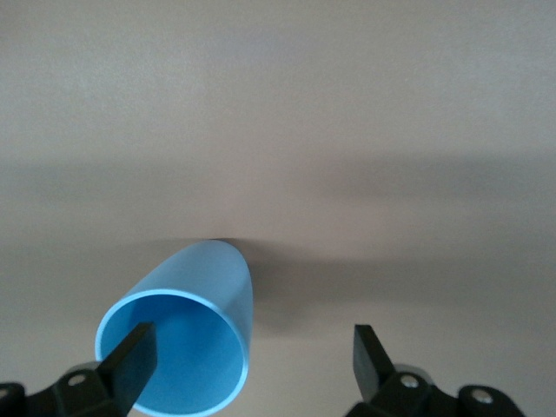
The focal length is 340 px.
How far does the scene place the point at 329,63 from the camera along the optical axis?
22.5 cm

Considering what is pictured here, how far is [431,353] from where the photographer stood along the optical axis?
278 mm

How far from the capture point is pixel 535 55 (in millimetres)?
215

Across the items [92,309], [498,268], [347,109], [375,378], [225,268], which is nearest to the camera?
[375,378]

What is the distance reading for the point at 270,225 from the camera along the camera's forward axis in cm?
25.8

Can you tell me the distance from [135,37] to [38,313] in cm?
24.7

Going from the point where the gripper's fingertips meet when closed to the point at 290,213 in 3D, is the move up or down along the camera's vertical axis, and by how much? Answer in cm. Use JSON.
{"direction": "up", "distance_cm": 5.7}

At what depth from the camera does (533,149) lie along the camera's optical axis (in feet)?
0.76

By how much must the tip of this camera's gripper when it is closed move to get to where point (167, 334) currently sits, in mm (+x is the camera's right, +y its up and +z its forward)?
(-66, -24, 63)

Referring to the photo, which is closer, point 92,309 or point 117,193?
point 117,193

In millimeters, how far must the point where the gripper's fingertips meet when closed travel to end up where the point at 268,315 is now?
118

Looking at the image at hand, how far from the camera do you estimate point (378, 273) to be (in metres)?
0.26

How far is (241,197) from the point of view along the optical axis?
0.25 m

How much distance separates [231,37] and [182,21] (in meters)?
0.04

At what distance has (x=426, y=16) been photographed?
0.21m

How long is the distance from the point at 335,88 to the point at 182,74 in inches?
4.21

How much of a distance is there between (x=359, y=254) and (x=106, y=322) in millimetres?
176

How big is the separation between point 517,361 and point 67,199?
0.39 m

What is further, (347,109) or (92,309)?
(92,309)

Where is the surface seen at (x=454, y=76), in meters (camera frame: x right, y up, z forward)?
(0.116, 0.089, 0.222)

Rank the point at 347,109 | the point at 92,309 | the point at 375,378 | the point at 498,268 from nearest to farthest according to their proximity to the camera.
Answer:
1. the point at 375,378
2. the point at 347,109
3. the point at 498,268
4. the point at 92,309

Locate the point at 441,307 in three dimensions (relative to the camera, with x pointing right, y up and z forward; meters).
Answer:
(0.129, -0.078, 0.267)

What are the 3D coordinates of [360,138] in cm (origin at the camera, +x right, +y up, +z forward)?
(5.6, 5.0, 23.6)

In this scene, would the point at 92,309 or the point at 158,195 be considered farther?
the point at 92,309

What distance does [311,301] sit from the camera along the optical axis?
27.2cm

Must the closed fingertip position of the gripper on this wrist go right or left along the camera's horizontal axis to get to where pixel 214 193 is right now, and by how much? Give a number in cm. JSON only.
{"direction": "left", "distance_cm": 3.9}

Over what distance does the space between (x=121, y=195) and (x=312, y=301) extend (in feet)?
0.57
